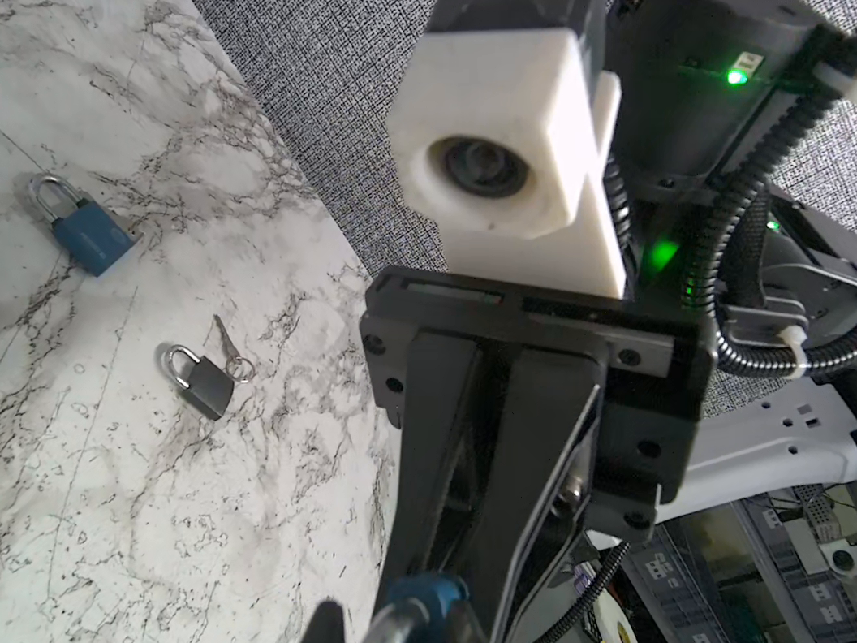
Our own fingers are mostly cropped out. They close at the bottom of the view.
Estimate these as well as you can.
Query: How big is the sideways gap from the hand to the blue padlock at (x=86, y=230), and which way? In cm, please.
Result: left 17.6 centimetres
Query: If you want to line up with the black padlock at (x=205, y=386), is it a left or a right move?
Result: left
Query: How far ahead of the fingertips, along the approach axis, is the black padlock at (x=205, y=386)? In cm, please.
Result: 24.0 centimetres
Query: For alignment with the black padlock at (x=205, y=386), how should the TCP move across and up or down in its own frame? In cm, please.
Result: left 11.5 centimetres, down 10.6 centimetres
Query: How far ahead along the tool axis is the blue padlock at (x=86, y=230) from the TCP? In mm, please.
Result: 252 millimetres
